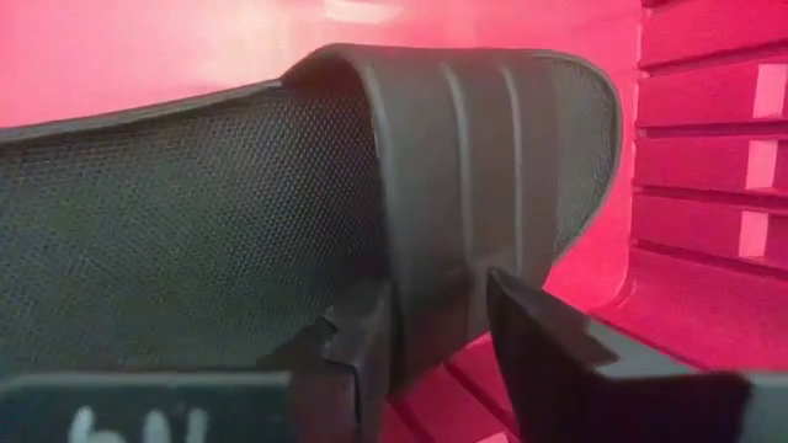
In its own frame, the gripper should go toward the ribbed strap at <438, 307> by 0.2 centimeters right and 0.4 centimeters down.
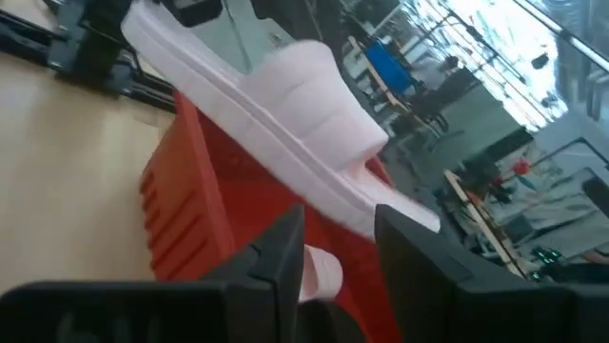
In its own frame, the gripper should go toward the slide at <276, 113> by 2.6 centimeters left and 2.4 centimeters up.
